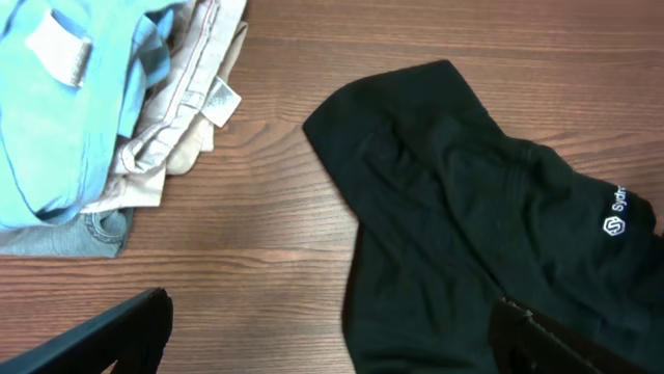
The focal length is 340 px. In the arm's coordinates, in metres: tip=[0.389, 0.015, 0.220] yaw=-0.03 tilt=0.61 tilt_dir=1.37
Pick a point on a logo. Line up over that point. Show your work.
Logo: pixel (614, 223)
Where the gripper would land: (303, 258)
Gap right in the image ≈ 0.314 m
Gap up in the image ≈ 0.034 m
Image right, in the arm's axes = (cos(yaw), sin(yaw)) = (cos(-0.03), sin(-0.03)) = (1.000, -0.030)
Image up, in the arm's axes = (-sin(yaw), cos(yaw)) = (0.030, 1.000)
Move = gap right · image right + gap up · image up = 0.314 · (1.000, -0.030) + 0.034 · (0.030, 1.000) = (0.315, 0.025) m
Target = tip + move = (0.389, 0.015) + (0.315, 0.025) = (0.704, 0.040) m
Distance to move = √(0.315² + 0.025²) = 0.316 m
Lined up to begin with (within 0.02 m)? 0.316 ≥ 0.02, so no
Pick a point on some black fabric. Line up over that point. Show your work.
Black fabric: pixel (480, 213)
Where the gripper would land: (303, 258)
Gap right in the image ≈ 0.178 m
Gap up in the image ≈ 0.043 m
Image right, in the arm's axes = (cos(yaw), sin(yaw)) = (cos(-0.03), sin(-0.03)) = (1.000, -0.030)
Image up, in the arm's axes = (-sin(yaw), cos(yaw)) = (0.030, 1.000)
Move = gap right · image right + gap up · image up = 0.178 · (1.000, -0.030) + 0.043 · (0.030, 1.000) = (0.179, 0.038) m
Target = tip + move = (0.389, 0.015) + (0.179, 0.038) = (0.568, 0.053) m
Distance to move = √(0.179² + 0.038²) = 0.183 m
Lined up to begin with (within 0.02 m)? 0.183 ≥ 0.02, so no
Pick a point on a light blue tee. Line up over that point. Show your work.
Light blue tee: pixel (63, 121)
Where the gripper would land: (303, 258)
Gap right in the image ≈ -0.149 m
Gap up in the image ≈ 0.087 m
Image right, in the arm's axes = (cos(yaw), sin(yaw)) = (cos(-0.03), sin(-0.03)) = (1.000, -0.030)
Image up, in the arm's axes = (-sin(yaw), cos(yaw)) = (0.030, 1.000)
Move = gap right · image right + gap up · image up = -0.149 · (1.000, -0.030) + 0.087 · (0.030, 1.000) = (-0.146, 0.091) m
Target = tip + move = (0.389, 0.015) + (-0.146, 0.091) = (0.243, 0.106) m
Distance to move = √((-0.146)² + 0.091²) = 0.172 m
Lined up to begin with (within 0.02 m)? 0.172 ≥ 0.02, so no
